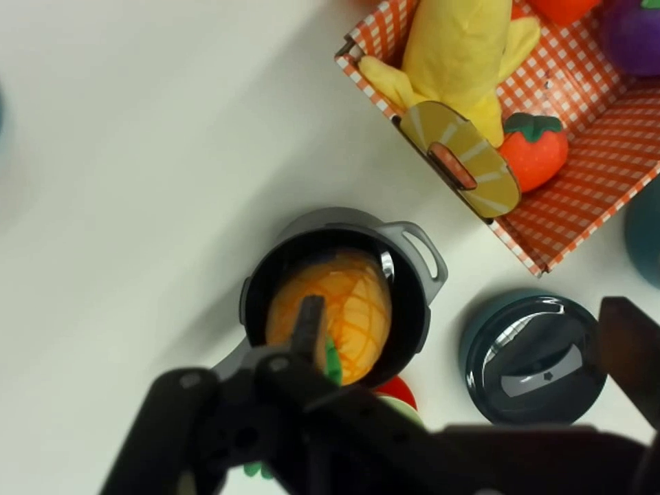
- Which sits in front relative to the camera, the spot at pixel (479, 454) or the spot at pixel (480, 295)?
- The spot at pixel (479, 454).
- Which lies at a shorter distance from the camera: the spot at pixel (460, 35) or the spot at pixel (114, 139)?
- The spot at pixel (460, 35).
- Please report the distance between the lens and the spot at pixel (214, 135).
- 373 mm.
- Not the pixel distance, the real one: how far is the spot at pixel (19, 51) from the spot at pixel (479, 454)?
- 405 mm.
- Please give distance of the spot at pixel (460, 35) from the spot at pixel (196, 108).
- 194 mm.
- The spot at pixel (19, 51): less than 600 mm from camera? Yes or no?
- Yes.
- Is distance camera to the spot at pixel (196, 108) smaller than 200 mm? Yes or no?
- No.
